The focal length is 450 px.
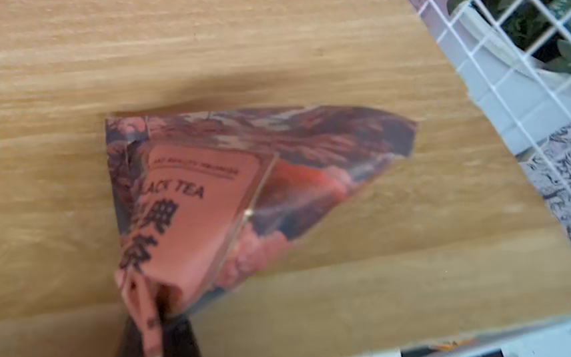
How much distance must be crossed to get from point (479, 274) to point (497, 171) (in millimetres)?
33

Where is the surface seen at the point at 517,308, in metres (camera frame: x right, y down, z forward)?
(0.052, 0.027, 0.134)

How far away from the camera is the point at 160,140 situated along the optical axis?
0.326ft

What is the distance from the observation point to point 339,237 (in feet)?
0.415

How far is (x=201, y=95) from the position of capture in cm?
13.5

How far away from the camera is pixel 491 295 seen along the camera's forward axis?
0.436 ft

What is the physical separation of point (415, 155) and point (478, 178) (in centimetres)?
1.7

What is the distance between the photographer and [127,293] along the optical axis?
0.078m

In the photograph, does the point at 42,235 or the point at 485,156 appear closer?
the point at 42,235

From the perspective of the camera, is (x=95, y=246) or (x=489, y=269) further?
(x=489, y=269)

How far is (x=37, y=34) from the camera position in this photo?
0.424 ft

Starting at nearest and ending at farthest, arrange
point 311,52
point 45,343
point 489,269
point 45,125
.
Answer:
1. point 45,343
2. point 45,125
3. point 489,269
4. point 311,52

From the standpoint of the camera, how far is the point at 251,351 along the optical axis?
0.108 metres

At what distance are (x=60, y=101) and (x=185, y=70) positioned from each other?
0.133 ft

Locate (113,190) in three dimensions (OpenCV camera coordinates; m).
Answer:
(-0.041, 0.003, 0.104)

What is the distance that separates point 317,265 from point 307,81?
0.184 ft

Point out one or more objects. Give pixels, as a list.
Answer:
- reddish-pink tea bag (235, 193)

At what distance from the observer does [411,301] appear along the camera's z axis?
12.5 centimetres
